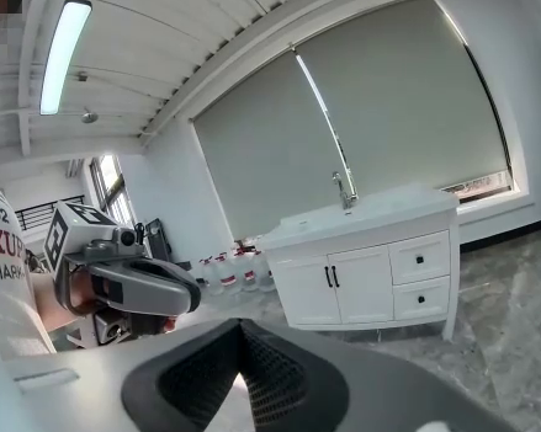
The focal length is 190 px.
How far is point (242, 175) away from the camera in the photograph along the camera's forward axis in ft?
8.133

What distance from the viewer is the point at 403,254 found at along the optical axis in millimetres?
793

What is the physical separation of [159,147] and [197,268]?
223.5cm

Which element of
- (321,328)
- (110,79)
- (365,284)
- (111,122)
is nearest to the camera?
(365,284)

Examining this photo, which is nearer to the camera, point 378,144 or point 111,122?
point 378,144

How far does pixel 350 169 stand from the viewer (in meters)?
1.933

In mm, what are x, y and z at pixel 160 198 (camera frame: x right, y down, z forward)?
(-1978, -339, 3041)

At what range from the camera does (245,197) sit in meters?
2.536

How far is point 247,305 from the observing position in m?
2.025

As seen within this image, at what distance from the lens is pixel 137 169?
10.411 ft

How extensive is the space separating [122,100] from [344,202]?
2930mm

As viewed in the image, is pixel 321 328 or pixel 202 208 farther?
pixel 202 208

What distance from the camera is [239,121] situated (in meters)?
2.297

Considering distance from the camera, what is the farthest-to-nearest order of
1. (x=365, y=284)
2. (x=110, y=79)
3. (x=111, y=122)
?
(x=111, y=122) → (x=110, y=79) → (x=365, y=284)

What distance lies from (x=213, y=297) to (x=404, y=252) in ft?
7.865

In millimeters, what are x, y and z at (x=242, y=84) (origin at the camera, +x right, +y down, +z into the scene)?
(-325, -1713, 2145)

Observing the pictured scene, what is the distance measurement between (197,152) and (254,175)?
100.1 centimetres

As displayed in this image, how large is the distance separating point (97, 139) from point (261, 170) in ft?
8.919

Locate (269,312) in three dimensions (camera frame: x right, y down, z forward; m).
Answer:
(0.003, 1.000, 1.802)

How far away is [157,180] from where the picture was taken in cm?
297.9

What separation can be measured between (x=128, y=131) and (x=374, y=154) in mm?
3585

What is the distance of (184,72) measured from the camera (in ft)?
6.406

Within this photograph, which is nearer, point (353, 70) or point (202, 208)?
point (353, 70)
